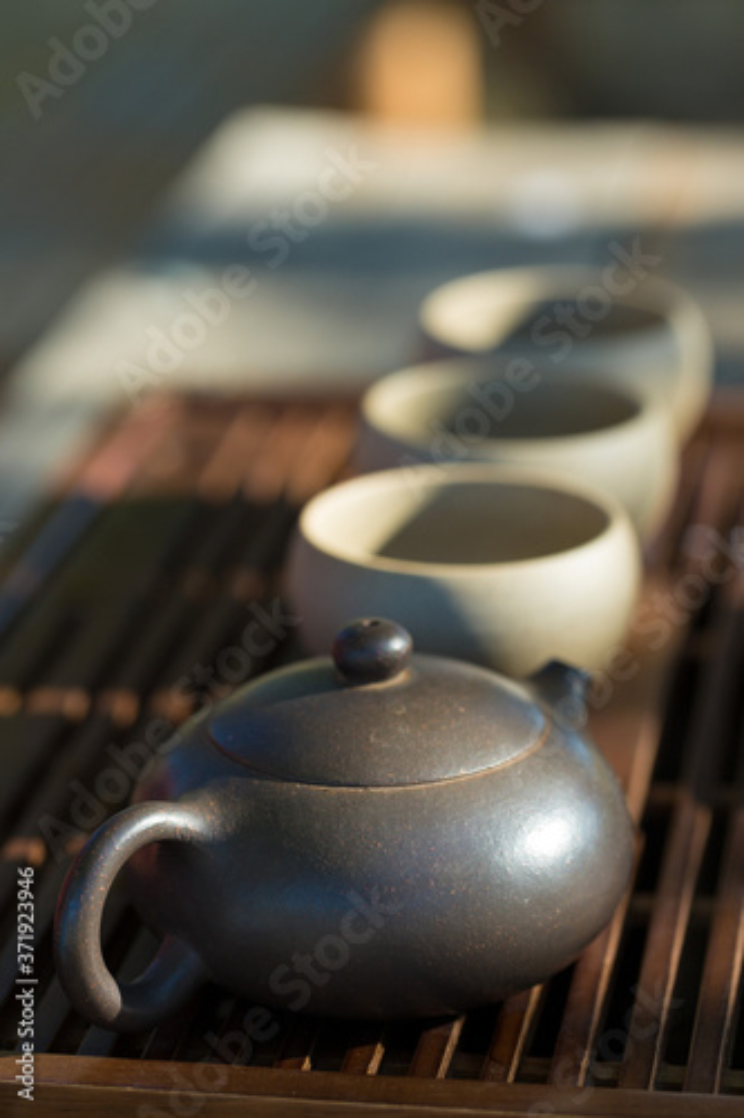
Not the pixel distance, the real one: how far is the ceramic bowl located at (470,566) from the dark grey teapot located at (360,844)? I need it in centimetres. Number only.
12.4
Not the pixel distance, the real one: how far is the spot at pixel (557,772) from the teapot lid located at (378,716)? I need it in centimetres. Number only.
4.0
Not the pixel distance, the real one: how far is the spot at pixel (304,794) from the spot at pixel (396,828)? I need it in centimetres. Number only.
2.0
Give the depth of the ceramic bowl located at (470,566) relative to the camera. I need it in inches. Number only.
24.7
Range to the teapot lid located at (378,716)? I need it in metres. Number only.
0.533
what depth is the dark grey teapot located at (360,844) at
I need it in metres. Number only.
0.519
